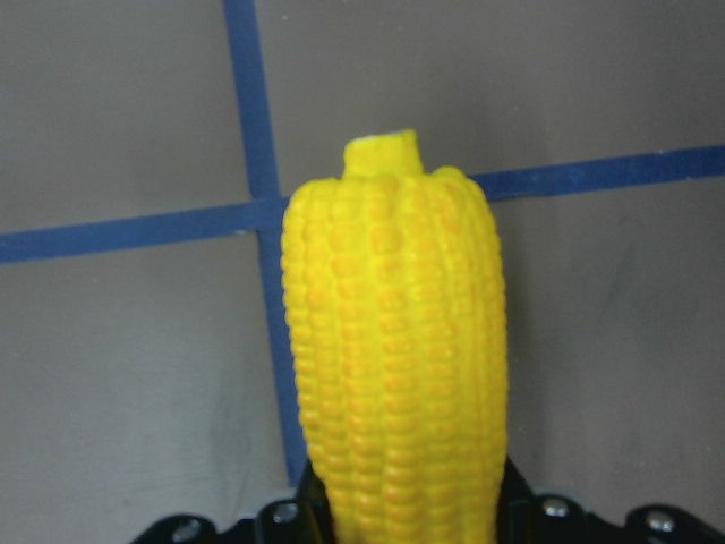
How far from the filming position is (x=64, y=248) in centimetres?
17.5

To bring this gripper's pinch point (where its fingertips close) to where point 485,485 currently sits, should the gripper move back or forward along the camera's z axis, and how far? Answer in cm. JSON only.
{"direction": "back", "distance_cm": 4.1}

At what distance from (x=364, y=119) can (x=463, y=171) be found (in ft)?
0.120

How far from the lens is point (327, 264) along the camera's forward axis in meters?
0.109

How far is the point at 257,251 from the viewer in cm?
17.4

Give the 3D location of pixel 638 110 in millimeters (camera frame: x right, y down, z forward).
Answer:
(88, -52, 168)

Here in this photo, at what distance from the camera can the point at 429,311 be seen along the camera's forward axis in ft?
0.348

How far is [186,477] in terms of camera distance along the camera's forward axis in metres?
0.181

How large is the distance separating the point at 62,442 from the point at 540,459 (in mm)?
164

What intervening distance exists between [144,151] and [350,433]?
11.9cm

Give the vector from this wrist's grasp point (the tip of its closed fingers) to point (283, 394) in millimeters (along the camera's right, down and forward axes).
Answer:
(-39, -17, 17)

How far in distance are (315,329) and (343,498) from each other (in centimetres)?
4.1

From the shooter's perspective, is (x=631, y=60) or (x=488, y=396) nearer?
(x=488, y=396)

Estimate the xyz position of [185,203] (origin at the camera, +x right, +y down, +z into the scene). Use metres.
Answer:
(-0.059, -0.023, 0.173)

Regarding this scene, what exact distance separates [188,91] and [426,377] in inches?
4.89

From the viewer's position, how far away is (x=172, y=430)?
0.179 m

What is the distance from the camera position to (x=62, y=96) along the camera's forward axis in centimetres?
17.1

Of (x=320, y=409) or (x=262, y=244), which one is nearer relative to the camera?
(x=320, y=409)

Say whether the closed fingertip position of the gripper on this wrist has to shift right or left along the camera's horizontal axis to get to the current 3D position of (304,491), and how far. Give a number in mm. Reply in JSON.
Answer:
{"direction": "left", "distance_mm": 26}

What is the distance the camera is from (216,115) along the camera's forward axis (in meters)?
0.171

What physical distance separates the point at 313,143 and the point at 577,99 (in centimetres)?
8.6

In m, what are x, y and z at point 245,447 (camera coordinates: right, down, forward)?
(-0.041, 0.059, 0.179)

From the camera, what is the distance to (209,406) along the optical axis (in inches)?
7.02

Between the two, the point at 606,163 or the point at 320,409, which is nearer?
the point at 320,409

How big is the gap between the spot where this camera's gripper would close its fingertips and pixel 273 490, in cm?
5.0
